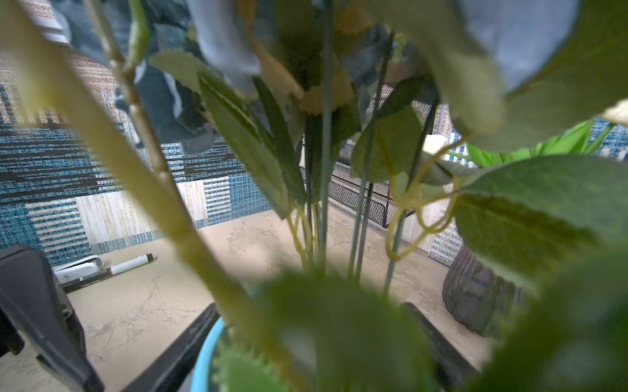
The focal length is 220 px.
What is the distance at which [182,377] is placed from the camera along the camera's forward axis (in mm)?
66

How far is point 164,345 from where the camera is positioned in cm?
29.5

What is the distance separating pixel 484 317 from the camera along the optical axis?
1.006 ft

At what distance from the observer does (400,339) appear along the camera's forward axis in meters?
0.07

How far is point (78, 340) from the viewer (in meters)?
0.11

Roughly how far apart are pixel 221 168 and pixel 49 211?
35.2 cm

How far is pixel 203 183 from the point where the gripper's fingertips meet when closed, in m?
0.61

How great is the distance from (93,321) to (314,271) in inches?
16.90

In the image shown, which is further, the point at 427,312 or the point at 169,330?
the point at 427,312

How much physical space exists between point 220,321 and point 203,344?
12 mm

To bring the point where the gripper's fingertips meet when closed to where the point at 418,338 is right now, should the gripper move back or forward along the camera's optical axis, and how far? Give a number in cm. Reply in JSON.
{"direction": "back", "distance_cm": 2.3}

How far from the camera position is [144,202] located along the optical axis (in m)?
0.05

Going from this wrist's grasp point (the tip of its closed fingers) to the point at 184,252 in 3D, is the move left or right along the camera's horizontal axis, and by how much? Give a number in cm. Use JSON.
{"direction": "left", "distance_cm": 2.9}

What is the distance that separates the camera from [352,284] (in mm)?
77

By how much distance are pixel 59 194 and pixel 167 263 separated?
0.27 meters

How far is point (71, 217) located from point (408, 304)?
680 millimetres

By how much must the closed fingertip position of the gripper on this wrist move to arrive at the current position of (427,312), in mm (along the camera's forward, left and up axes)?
(259, -189, -128)

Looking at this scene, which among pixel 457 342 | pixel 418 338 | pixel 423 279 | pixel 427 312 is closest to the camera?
pixel 418 338

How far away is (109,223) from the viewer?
0.52m

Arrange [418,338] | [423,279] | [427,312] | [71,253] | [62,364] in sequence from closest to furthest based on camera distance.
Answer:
[418,338], [62,364], [427,312], [423,279], [71,253]

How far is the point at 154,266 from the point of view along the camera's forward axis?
1.434 ft

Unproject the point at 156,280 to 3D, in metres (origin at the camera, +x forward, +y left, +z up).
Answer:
(0.403, 0.280, -0.148)

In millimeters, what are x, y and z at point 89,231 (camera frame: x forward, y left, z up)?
(504, 506, -81)

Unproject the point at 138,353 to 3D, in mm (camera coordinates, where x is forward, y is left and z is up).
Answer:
(284, 222, -193)

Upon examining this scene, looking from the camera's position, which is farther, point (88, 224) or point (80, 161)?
point (88, 224)
